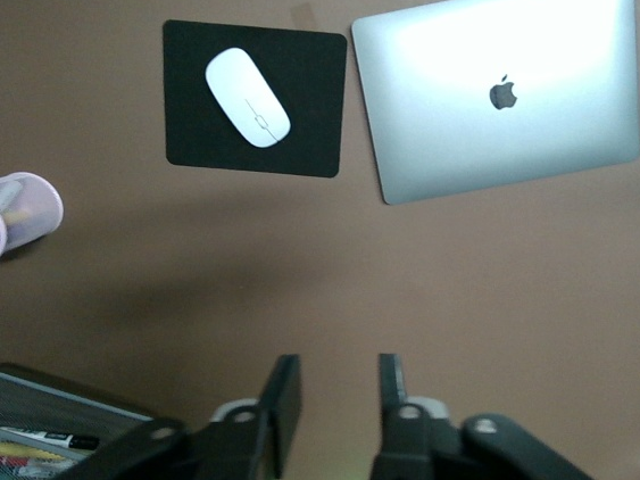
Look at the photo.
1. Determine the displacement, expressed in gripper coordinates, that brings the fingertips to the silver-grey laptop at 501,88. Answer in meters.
0.160 meters to the right, 0.172 meters up and 0.343 meters forward
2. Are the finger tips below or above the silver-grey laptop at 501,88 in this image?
below
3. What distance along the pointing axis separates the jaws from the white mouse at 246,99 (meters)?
0.330 meters
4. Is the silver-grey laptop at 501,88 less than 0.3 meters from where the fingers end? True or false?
false
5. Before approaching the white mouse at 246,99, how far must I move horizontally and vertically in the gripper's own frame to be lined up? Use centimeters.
12.2 centimeters to the left and 15.8 centimeters up
